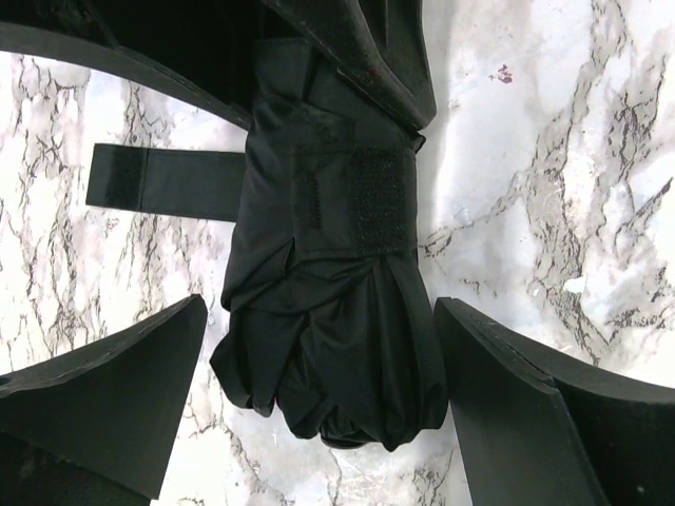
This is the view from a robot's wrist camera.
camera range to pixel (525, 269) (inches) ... 6.0
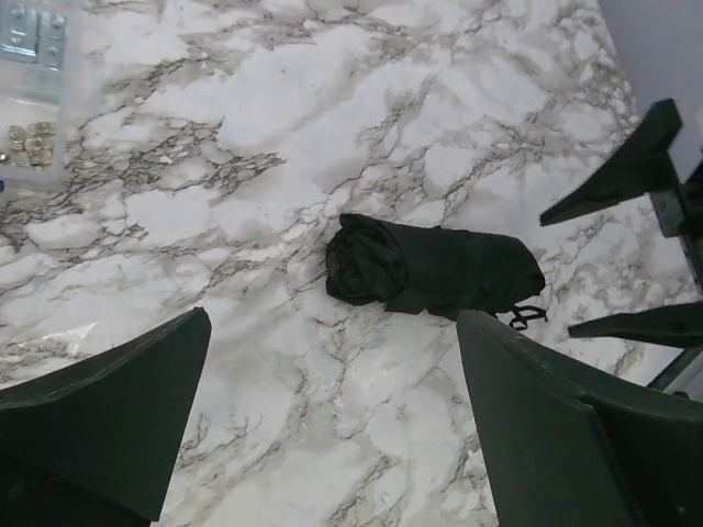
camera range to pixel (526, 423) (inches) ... 3.7
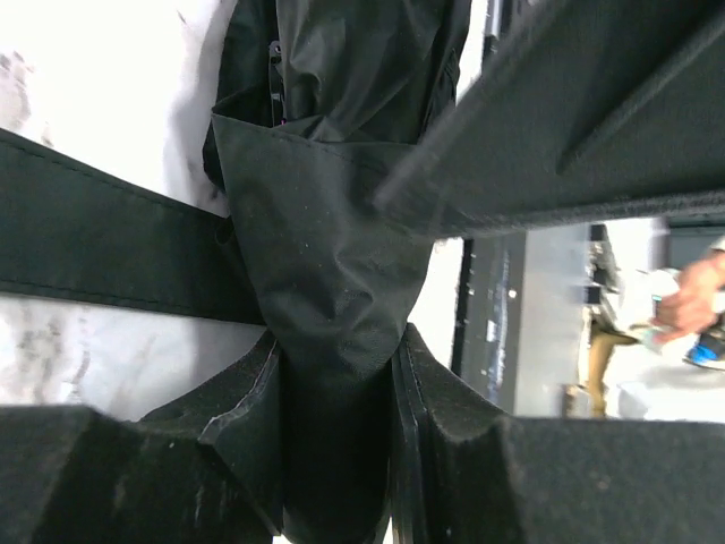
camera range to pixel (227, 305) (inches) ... 5.3
